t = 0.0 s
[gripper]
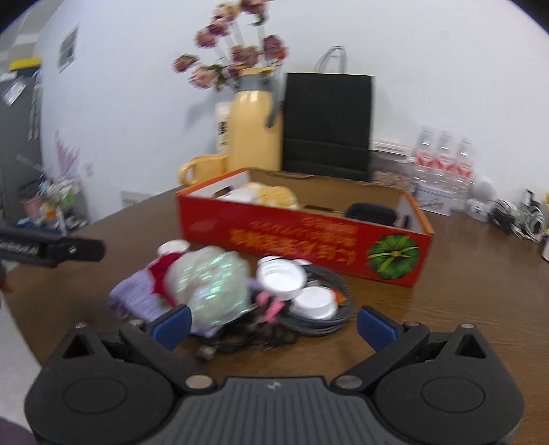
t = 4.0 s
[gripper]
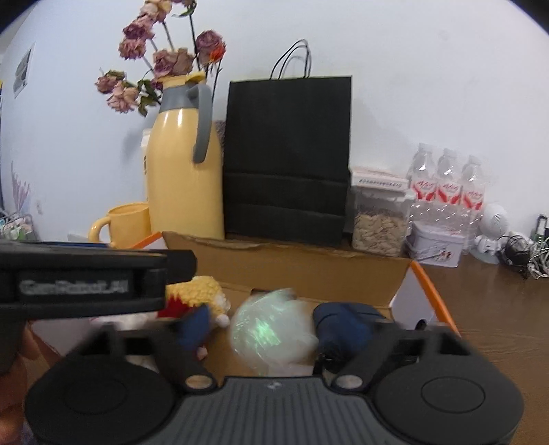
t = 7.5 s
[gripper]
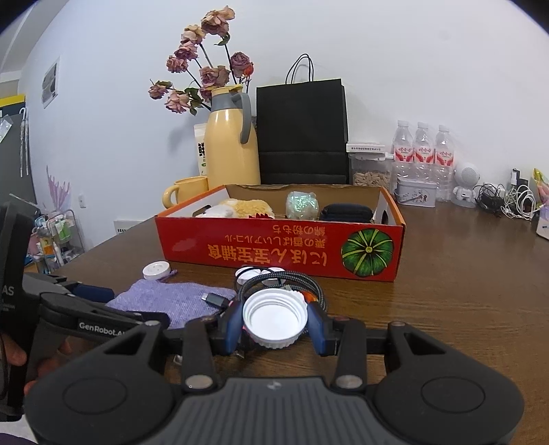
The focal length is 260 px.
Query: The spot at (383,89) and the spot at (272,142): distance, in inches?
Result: 14.8 in
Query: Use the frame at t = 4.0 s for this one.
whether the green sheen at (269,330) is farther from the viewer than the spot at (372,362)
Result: Yes
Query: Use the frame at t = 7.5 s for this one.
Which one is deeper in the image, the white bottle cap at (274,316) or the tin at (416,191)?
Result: It's the tin.
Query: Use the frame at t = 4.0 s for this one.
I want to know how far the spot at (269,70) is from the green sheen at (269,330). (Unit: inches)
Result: approx 23.1 in
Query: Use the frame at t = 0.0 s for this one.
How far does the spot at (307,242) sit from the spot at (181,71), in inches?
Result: Roughly 29.5 in.
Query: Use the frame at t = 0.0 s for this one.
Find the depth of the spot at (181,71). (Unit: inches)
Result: Close to 25.4 in.
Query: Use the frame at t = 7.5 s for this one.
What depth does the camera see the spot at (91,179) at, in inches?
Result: Looks like 47.1 in.
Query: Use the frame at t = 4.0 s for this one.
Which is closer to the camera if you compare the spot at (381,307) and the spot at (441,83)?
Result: Should be the spot at (381,307).
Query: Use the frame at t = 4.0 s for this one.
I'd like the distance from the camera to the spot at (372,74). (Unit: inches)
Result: Close to 17.3 in.
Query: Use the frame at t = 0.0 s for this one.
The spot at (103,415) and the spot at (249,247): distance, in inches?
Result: Straight line: 11.5 in.
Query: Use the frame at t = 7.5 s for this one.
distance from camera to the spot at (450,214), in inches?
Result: The depth is 20.2 in.
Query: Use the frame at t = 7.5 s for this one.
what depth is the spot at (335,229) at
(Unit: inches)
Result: The depth is 10.6 in.
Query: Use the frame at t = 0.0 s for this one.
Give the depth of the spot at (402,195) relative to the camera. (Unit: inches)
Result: I'd estimate 17.0 in.
